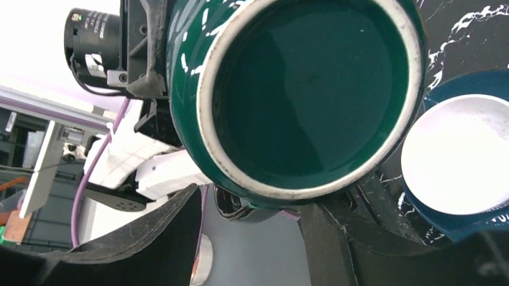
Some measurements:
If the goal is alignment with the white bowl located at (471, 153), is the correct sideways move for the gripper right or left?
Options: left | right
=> right
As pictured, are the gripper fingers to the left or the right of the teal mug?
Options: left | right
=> left
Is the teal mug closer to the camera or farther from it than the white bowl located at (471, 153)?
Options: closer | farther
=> closer
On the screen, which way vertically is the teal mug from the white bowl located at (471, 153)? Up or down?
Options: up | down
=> up
